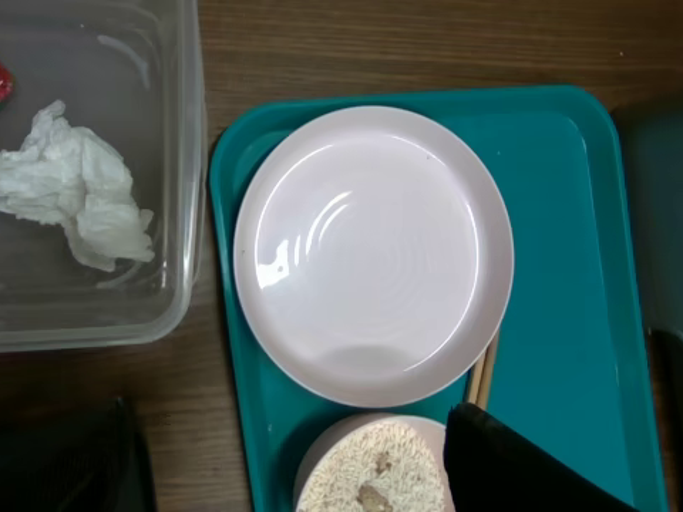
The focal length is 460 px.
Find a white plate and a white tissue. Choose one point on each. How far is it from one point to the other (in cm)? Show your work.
White plate: pixel (372, 255), depth ≈ 30.2 cm
White tissue: pixel (59, 182), depth ≈ 22.6 cm
Gap across the image ≈ 17.1 cm
Depth gap = 30.2 − 22.6 = 7.6 cm
Straight-line distance = √(gap across the image² + depth gap²) = √(17.1² + 7.6²) = 18.7 cm
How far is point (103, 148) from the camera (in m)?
0.227
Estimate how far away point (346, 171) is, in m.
0.297
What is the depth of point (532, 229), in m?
0.337
